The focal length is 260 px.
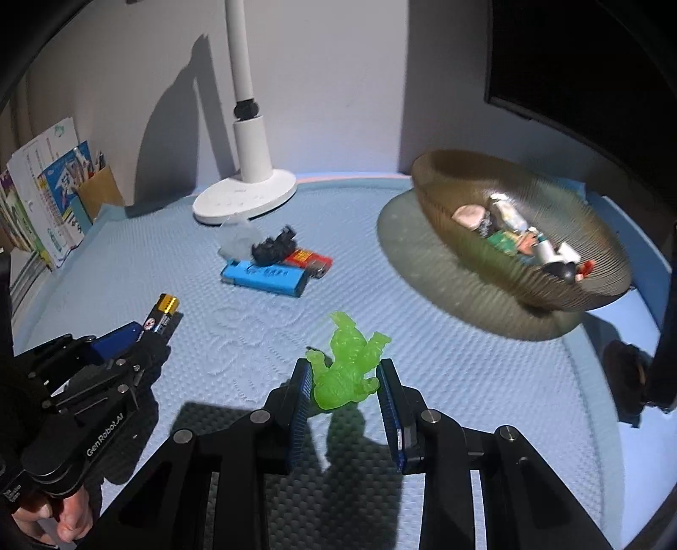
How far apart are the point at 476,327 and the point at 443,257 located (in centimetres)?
8.6

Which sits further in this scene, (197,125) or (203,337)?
(197,125)

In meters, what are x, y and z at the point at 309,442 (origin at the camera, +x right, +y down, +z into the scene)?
(-0.019, 0.087, 0.141)

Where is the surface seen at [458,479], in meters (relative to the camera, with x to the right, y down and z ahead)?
(0.029, 0.044, 0.048)

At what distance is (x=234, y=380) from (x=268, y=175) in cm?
31.0

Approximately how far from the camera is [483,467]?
2.41 inches

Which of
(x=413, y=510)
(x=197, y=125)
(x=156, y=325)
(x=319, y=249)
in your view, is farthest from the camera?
(x=197, y=125)

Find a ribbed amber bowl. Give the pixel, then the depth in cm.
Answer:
[444,199], 28.2 cm

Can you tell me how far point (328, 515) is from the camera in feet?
0.364

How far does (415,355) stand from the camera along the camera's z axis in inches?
7.01

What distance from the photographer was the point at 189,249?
27.4 centimetres

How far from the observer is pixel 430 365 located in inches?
6.76

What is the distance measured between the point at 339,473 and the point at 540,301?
0.595 ft

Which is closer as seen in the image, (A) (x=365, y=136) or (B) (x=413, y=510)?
(B) (x=413, y=510)

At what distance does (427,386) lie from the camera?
0.162 metres

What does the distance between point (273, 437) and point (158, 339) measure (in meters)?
0.144

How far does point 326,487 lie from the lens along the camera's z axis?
0.402 feet

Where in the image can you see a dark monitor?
(593,64)

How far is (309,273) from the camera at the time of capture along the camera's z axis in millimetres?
229
